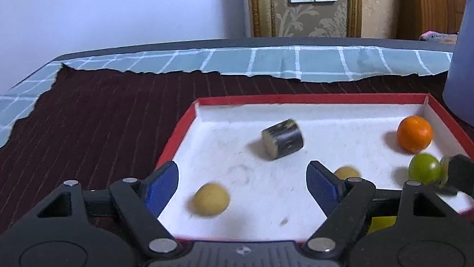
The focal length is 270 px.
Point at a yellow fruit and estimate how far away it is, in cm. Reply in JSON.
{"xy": [210, 200], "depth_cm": 20.7}
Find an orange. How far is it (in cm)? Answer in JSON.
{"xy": [414, 134], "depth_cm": 24.8}
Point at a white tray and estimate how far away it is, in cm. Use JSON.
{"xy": [318, 113], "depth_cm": 32.5}
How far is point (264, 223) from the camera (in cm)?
21.0
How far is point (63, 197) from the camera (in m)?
0.079
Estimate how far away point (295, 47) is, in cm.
55.8
